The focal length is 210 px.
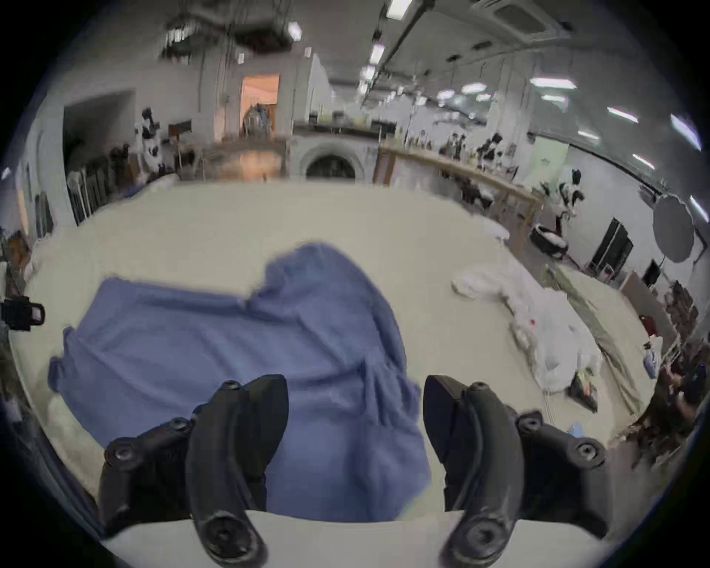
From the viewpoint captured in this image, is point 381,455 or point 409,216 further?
point 409,216

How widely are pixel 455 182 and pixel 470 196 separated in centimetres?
249.5

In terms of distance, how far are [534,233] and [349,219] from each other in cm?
372.7

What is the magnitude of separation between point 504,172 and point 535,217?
4.095ft

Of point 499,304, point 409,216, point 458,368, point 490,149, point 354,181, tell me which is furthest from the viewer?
point 490,149

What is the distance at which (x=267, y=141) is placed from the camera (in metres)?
1.19

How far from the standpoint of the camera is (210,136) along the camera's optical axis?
377.4cm

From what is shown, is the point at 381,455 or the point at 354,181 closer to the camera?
the point at 381,455

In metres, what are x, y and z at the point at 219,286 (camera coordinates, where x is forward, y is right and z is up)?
(0.322, -0.240, -0.004)

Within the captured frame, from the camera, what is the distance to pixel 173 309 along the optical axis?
265 mm

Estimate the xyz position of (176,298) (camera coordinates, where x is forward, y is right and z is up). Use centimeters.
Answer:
(27.6, -30.9, -2.6)

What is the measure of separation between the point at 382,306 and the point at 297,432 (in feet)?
0.69

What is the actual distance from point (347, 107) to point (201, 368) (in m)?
8.24

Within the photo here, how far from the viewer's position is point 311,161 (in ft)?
4.13

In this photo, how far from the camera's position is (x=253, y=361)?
0.787ft

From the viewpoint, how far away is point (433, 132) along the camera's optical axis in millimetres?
5939

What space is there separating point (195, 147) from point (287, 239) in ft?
5.27

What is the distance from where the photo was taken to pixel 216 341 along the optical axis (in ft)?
0.81

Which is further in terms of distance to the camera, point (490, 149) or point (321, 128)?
point (490, 149)

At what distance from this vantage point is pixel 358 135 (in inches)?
44.95

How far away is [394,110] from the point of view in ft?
18.28

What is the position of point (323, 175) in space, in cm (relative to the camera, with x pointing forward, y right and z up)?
(134.0, -22.0, 76.5)

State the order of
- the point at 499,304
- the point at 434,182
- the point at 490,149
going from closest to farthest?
1. the point at 499,304
2. the point at 490,149
3. the point at 434,182
